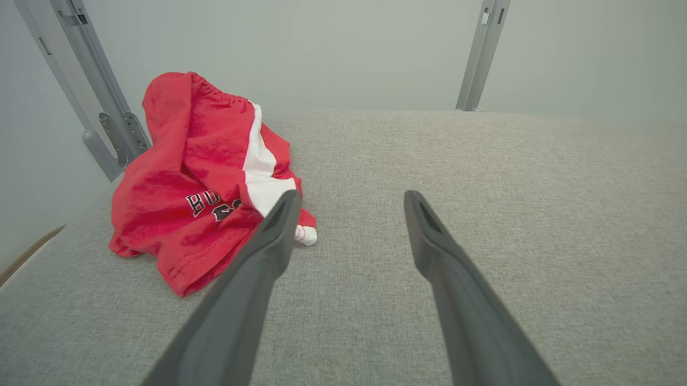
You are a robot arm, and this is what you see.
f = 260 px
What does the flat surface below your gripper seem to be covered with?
It seems to be covered with a woven grey fabric.

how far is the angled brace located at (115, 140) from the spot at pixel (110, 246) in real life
67.2 cm

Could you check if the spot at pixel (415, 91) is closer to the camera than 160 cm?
Yes

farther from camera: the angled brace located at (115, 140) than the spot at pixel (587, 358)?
Yes

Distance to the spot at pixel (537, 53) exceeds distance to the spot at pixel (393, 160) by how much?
32.8 cm

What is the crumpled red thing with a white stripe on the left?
A piece of clothing, possibly shorts.

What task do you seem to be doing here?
I seem to be getting ready to pick up or fold a piece of clothing.

